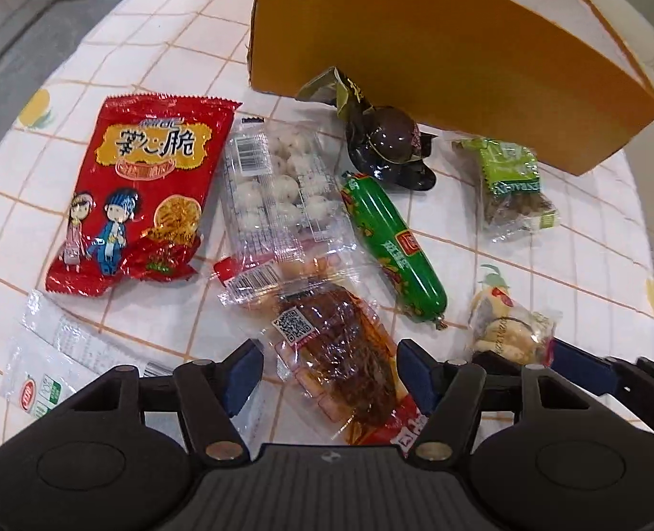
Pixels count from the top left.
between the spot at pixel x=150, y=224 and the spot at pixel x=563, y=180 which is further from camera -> spot at pixel x=563, y=180
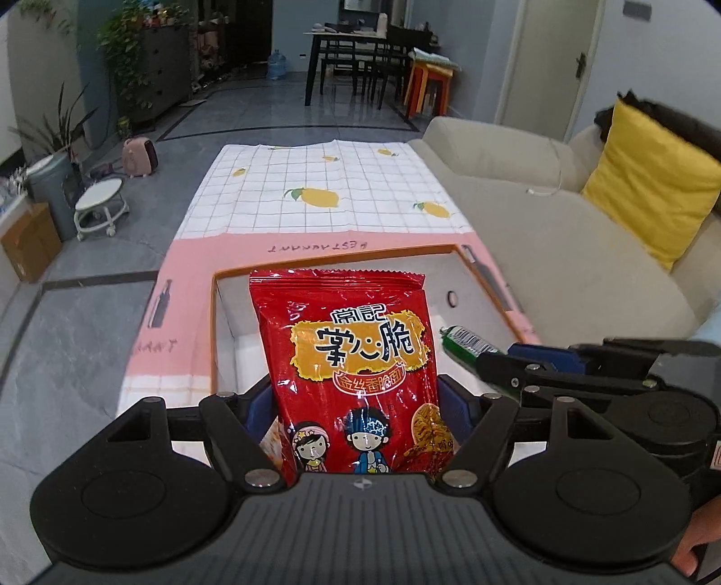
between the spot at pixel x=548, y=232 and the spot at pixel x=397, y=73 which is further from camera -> spot at pixel x=397, y=73
